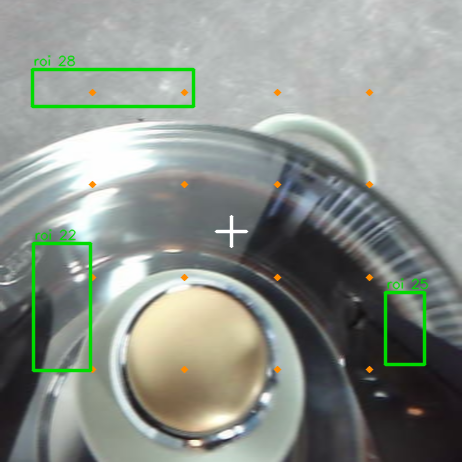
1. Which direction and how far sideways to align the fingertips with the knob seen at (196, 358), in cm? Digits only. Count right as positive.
0.1
